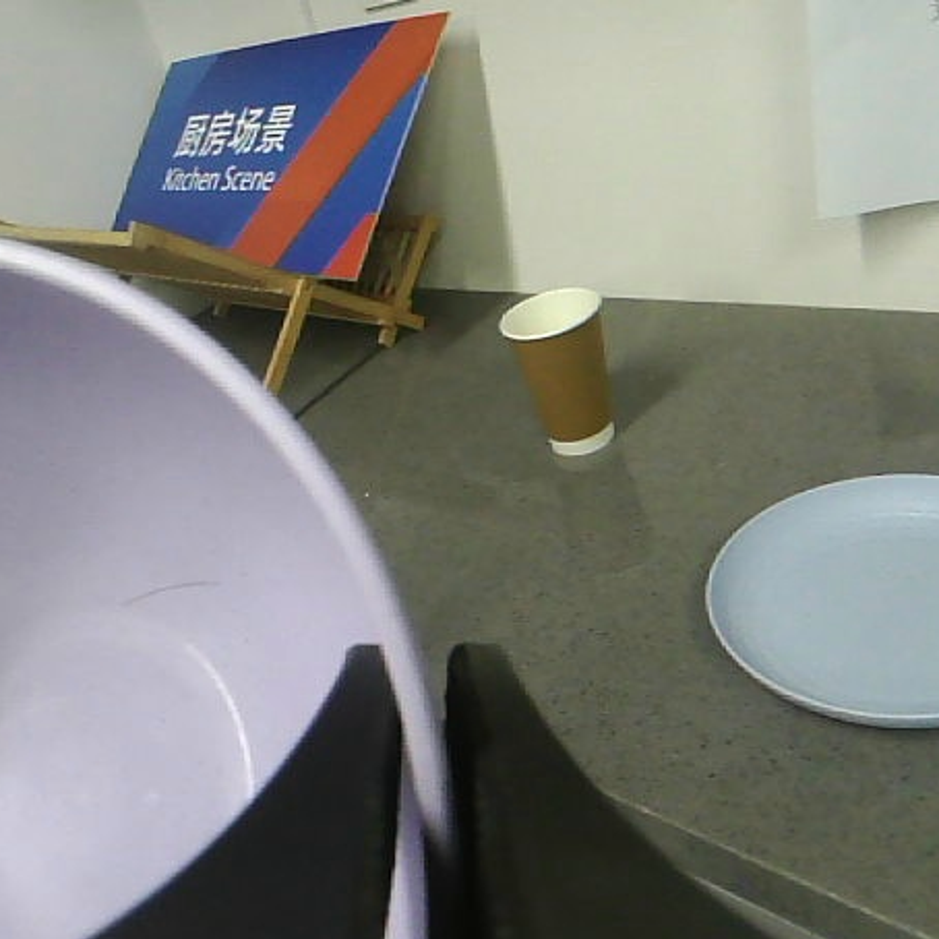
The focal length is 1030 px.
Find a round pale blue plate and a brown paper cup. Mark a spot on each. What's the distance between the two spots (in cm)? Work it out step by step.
Round pale blue plate: pixel (906, 600), depth ≈ 66.1 cm
Brown paper cup: pixel (565, 373), depth ≈ 89.0 cm
Gap across the image ≈ 24.8 cm
Depth gap = 89.0 − 66.1 = 22.9 cm
Distance = √(gap across the image² + depth gap²) = √(24.8² + 22.9²) = 33.8 cm
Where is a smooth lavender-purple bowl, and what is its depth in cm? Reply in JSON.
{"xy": [40, 623], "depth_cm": 16.3}
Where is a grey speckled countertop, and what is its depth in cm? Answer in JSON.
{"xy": [596, 600], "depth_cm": 76.2}
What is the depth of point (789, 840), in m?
0.56
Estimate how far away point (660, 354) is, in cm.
105.0
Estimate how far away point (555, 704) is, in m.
0.69
